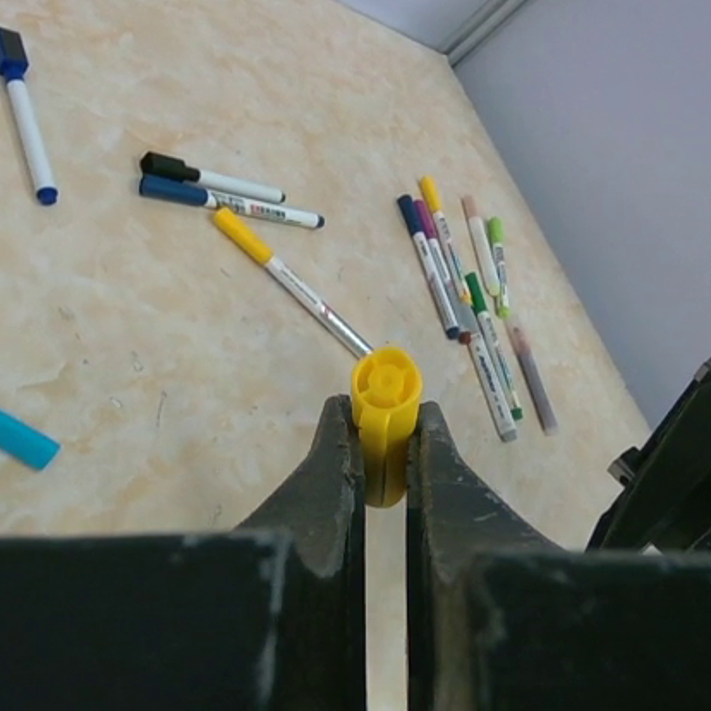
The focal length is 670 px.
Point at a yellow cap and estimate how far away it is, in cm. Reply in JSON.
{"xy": [385, 376], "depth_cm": 11.7}
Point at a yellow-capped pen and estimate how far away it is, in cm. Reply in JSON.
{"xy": [229, 222], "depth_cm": 40.4}
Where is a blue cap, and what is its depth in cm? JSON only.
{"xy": [4, 42], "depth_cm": 34.1}
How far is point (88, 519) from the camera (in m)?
0.269
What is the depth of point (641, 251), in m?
0.808
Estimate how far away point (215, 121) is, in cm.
45.8
